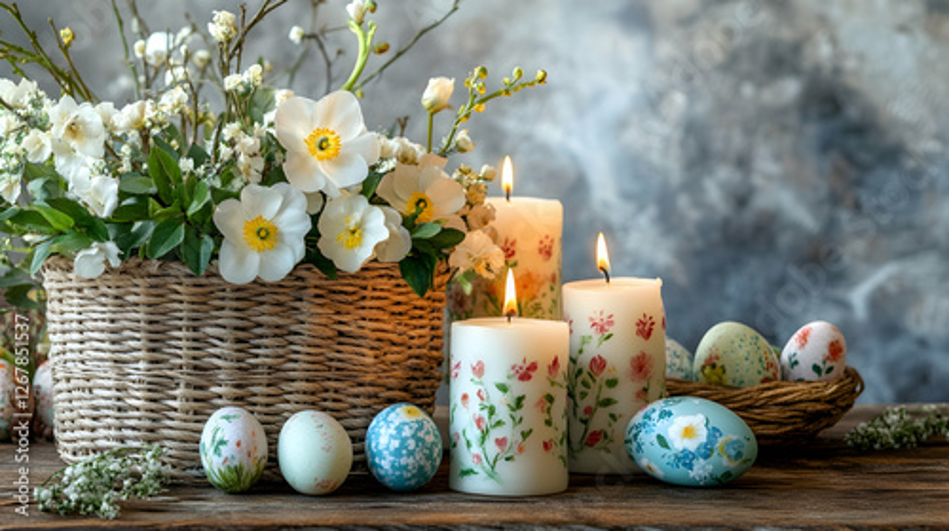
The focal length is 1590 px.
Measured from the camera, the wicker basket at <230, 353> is 93.4 centimeters away.
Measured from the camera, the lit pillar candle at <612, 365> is 99.8 centimeters away.
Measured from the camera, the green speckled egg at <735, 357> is 109.4 centimeters away.
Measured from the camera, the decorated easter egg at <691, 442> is 94.2 centimeters away.
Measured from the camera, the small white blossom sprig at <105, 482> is 91.0 centimeters away.
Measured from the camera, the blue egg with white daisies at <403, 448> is 92.2 centimeters away.
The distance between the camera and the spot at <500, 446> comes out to 93.1 centimeters.
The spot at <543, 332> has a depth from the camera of 93.8 centimeters.
